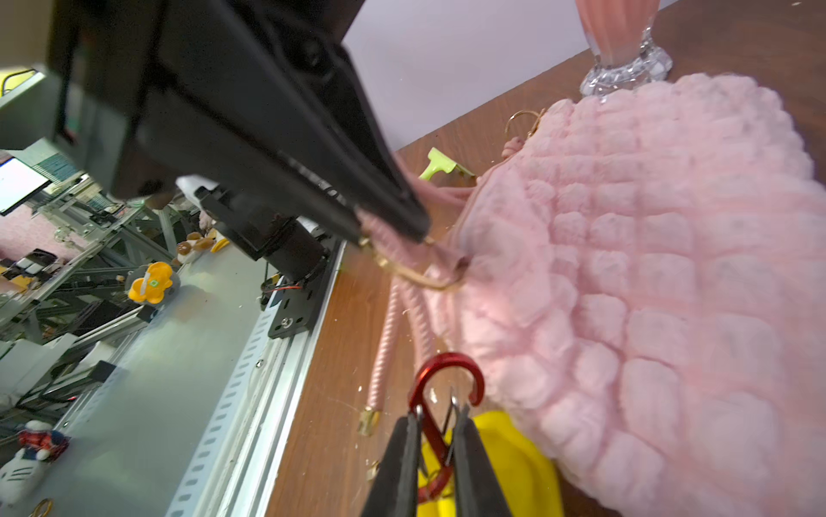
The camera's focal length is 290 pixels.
The gripper tips — how far from the red carabiner clasp at (437, 444) (centimetres)? Format: JSON
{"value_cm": 0.7}
